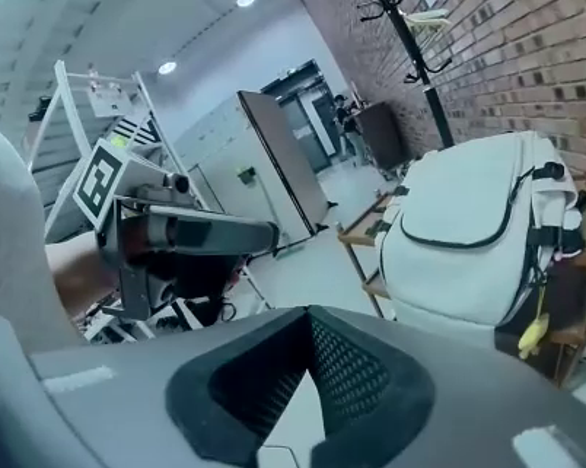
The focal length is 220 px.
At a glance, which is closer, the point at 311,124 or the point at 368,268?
the point at 368,268

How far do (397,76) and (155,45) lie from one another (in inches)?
214.03

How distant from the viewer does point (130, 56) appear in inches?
132.10

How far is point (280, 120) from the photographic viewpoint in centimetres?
263.6

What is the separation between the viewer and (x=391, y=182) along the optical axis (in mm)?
2767

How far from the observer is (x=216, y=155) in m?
2.33

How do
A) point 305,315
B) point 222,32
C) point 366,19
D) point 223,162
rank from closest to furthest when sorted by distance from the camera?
point 305,315 < point 366,19 < point 223,162 < point 222,32

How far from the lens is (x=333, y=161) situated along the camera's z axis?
565.7 centimetres

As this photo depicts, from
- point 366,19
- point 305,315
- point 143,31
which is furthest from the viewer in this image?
point 143,31

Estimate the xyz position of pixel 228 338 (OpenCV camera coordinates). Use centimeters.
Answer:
(-2.4, 3.8, 7.7)

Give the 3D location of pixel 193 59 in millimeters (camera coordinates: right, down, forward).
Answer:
(-2887, -4692, 4680)

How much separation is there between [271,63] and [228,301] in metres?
5.63

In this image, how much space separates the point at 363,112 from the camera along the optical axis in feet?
8.12

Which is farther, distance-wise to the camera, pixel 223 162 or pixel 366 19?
pixel 223 162

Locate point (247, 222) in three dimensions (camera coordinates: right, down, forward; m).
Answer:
(-0.034, -0.008, 0.163)

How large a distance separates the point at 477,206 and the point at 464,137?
1.27 m

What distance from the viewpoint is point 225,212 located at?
8.750 ft

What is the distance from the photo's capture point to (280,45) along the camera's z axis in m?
4.35

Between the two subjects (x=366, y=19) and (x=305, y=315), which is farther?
(x=366, y=19)

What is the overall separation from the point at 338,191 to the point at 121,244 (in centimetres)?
366.3

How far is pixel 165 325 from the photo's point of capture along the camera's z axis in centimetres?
181.6

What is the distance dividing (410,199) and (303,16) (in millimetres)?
6265

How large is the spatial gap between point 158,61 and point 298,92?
3858 millimetres
